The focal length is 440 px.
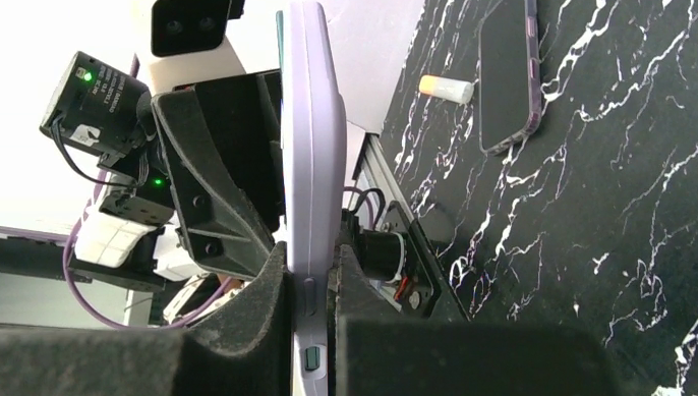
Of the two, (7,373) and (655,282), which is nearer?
(7,373)

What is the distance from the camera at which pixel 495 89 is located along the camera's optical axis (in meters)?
0.413

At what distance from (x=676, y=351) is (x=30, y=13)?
0.824 m

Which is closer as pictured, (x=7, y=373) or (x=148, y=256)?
(x=7, y=373)

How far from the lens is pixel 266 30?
69.0 centimetres

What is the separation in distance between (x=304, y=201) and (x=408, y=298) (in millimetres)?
455

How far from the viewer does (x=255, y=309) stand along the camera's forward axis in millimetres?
87

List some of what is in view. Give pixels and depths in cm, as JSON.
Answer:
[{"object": "small tube", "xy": [445, 88], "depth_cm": 51.2}, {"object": "case", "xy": [311, 145], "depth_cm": 9.1}]

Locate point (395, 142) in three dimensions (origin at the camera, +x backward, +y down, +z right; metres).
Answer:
(-0.685, -0.086, 0.071)

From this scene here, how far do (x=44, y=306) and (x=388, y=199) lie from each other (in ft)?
10.335

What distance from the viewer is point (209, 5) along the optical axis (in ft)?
0.755

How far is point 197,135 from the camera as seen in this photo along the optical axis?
0.224 meters

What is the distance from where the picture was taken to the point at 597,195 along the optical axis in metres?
0.291

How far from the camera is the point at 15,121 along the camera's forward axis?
0.699 m

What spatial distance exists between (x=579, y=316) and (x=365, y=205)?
0.482m

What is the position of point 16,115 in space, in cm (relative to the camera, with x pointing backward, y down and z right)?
(-69.5, -13.3, -53.7)

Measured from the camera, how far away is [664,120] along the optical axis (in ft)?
0.833

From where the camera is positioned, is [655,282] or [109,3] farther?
[109,3]
